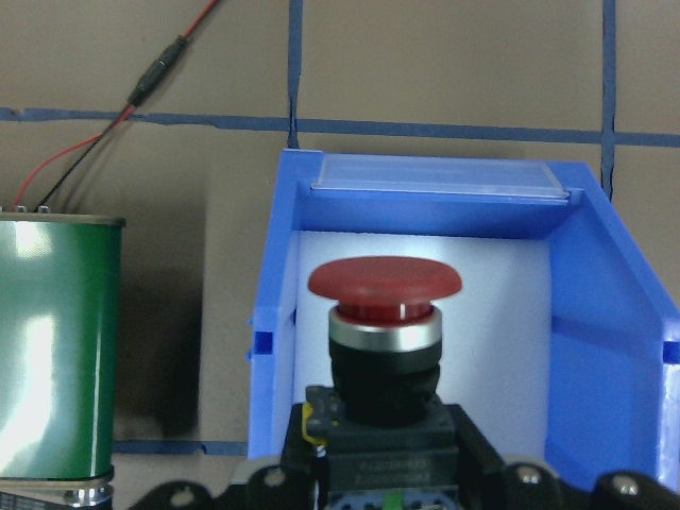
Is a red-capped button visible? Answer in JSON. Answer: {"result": true}
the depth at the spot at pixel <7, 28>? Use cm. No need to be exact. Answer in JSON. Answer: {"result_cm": 36}
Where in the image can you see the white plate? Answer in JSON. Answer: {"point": null}
